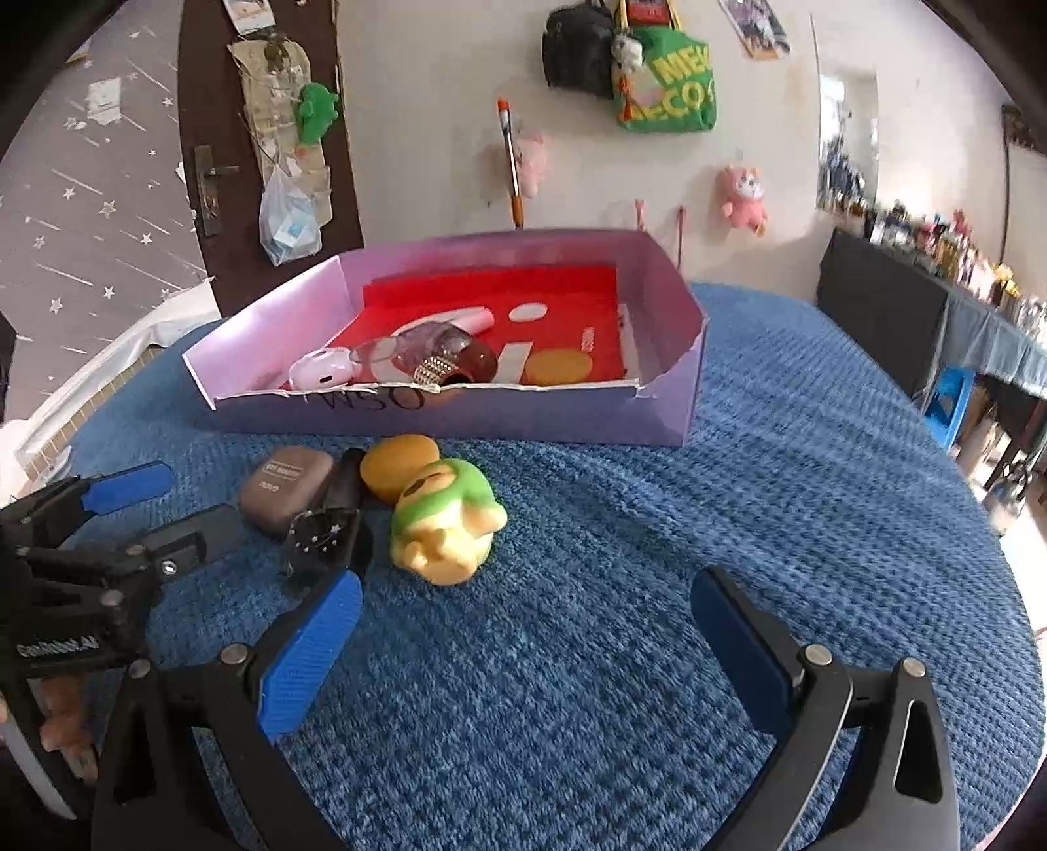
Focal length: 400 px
### For the blue knit cloth at column 550, row 702, the stationary target, which direction must the yellow disc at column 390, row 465 be moved horizontally in the image?
right

### Is the measured width of the toy above 1 inch? Return a boolean.
True

### The yellow disc stays put; to reach it, must the blue knit cloth at column 550, row 702 move farther from the camera or closer to it?
farther

### Picture-wise, does getting the yellow disc to the blue knit cloth at column 550, row 702 require moving it down or up?
down

### Which vertical direction in the frame gets the blue knit cloth at column 550, row 702 over to the toy?
up

